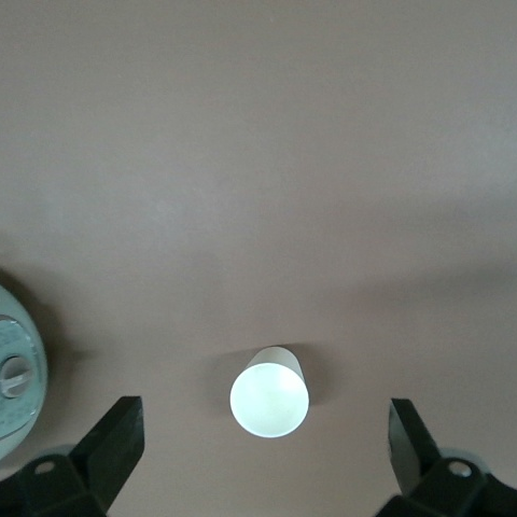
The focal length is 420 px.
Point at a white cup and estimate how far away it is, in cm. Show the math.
Position in the image: (268, 399)
Edges: (244, 371), (303, 419)
Size in the image = √((303 - 244)² + (419 - 371)²) = 76 px
Real size ≈ 7.3 cm
Distance = focal length · real size / size in the image = 420 · 7.3 / 76 = 40.3 cm
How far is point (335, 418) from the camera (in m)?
0.495
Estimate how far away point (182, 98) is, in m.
0.453
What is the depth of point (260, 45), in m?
0.445
